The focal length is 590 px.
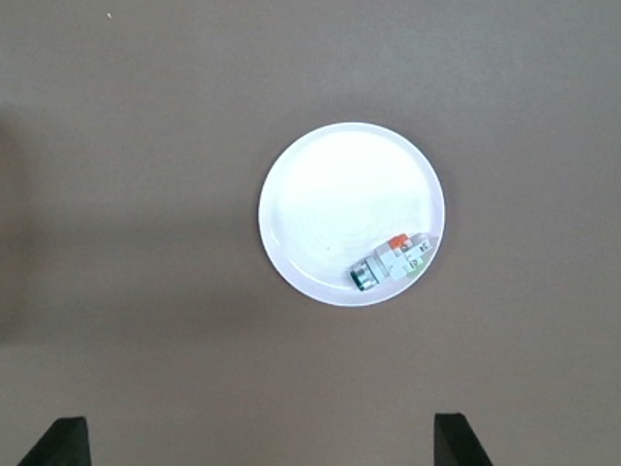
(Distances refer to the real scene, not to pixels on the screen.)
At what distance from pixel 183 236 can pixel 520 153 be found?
0.353m

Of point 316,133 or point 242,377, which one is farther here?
point 242,377

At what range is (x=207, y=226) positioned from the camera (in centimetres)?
60.4

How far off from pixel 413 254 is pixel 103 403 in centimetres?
37.1

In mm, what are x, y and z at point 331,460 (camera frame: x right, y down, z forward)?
(23, 248, 645)

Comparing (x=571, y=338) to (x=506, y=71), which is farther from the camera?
(x=571, y=338)

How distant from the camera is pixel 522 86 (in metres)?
0.574

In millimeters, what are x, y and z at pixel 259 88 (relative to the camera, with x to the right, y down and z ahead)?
(-52, -144, 579)

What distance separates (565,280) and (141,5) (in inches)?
20.16

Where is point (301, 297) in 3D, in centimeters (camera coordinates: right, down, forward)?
(-1.0, 6.7, 61.5)

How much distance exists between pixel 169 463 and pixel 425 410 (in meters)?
0.286

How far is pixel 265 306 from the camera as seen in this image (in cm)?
61.8

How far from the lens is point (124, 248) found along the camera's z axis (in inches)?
24.03

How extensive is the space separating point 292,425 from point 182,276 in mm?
201

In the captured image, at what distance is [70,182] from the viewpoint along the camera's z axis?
600 mm

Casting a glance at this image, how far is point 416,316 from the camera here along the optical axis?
2.020 feet

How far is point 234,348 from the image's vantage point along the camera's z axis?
0.626 metres

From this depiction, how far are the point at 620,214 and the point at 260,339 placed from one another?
0.391 m

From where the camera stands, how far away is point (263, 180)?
596 millimetres

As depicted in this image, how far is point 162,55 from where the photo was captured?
0.576 meters

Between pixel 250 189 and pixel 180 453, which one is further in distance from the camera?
pixel 180 453
